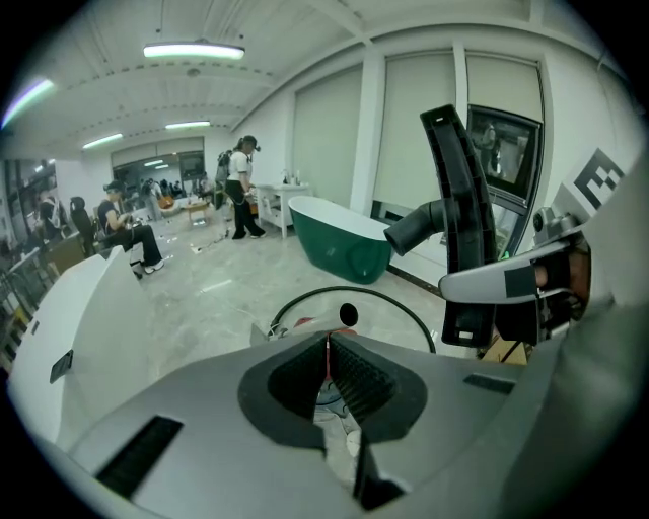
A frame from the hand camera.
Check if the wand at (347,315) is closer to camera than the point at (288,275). Yes.
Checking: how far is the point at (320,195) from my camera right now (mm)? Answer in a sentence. The point at (320,195) sits 2363 mm from the camera.
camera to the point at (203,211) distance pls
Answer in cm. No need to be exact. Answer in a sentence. The estimated depth of the point at (203,211) from the camera is 304 cm.
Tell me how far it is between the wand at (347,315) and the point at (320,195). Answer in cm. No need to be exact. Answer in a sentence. Taking depth into account, the wand at (347,315) and the point at (320,195) are 243 cm apart.
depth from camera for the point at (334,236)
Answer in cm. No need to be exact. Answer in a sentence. From where the picture was taken, the point at (334,236) is about 133 cm away.
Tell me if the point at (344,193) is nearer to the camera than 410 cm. Yes.
